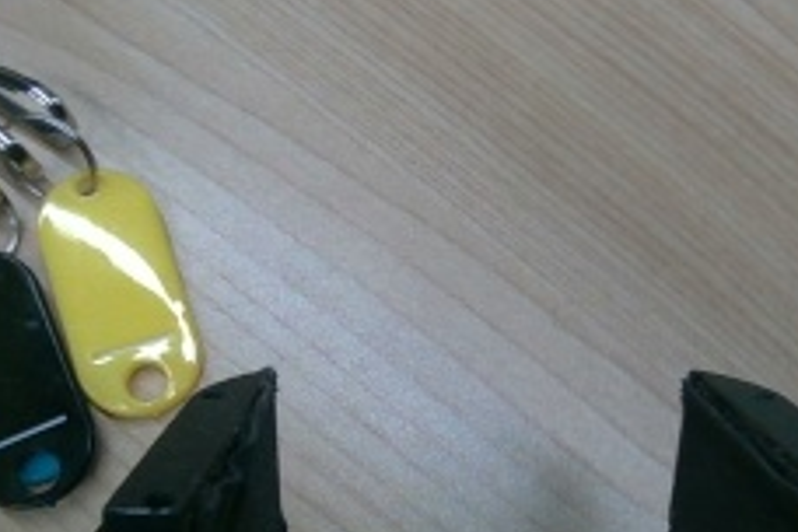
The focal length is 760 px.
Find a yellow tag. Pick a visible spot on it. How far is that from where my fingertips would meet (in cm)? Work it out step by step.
Where the fingertips would meet: pixel (475, 421), depth ≈ 11.2 cm
Yellow tag: pixel (131, 334), depth ≈ 13.5 cm
Ahead = object depth - fingertip depth = 13.5 - 11.2 = 2.3 cm
Right of the fingertips ≈ -5.9 cm
Down from the fingertips ≈ -1.4 cm
Distance = √(ahead² + right² + down²) = √(2.3² + (-5.9)² + (-1.4)²) = 6.5 cm
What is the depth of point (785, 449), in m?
0.078
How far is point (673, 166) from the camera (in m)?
0.153
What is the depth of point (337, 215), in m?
0.147
